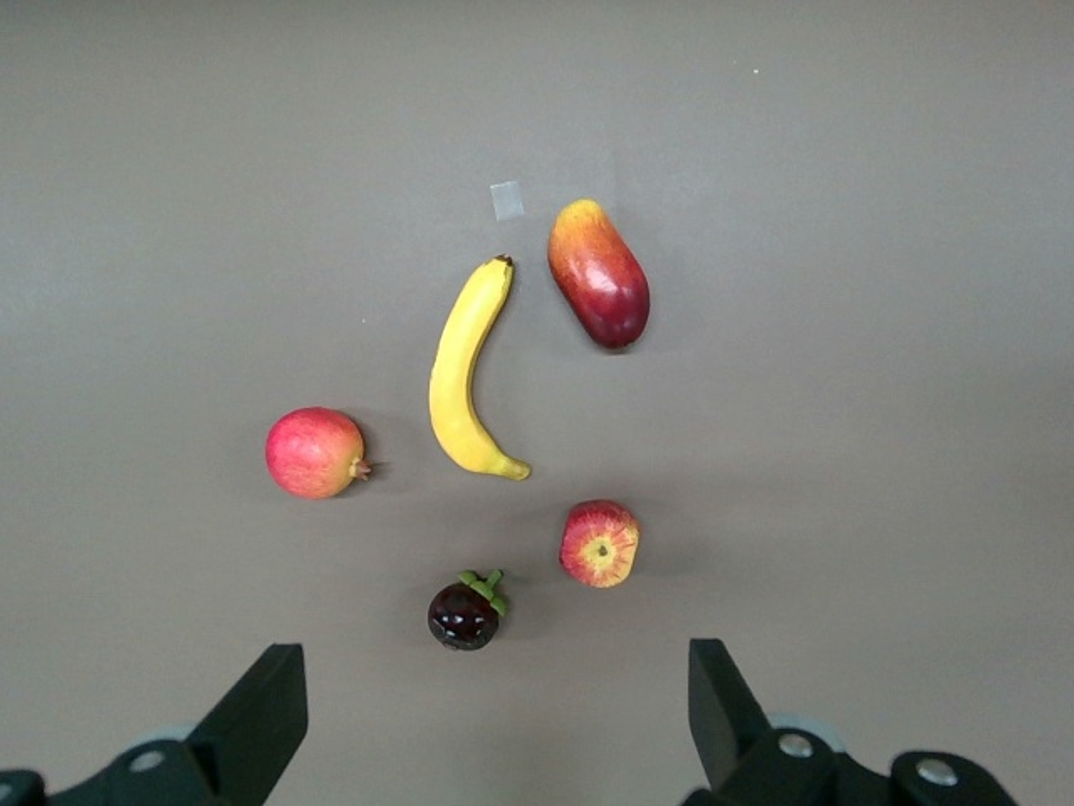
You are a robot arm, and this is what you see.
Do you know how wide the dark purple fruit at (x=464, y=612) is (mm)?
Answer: 66 millimeters
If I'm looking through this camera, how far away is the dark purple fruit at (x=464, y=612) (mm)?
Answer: 544 millimeters
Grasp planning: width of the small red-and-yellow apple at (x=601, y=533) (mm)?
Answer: 57 millimeters
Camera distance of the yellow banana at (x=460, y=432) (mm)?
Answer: 544 millimeters
